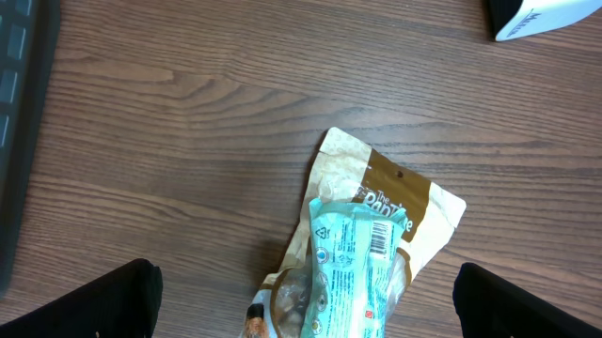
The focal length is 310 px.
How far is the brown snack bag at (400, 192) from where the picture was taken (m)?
0.267
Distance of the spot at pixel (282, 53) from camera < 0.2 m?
no
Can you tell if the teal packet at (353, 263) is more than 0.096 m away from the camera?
yes
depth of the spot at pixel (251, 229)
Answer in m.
0.298
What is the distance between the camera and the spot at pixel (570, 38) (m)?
0.296
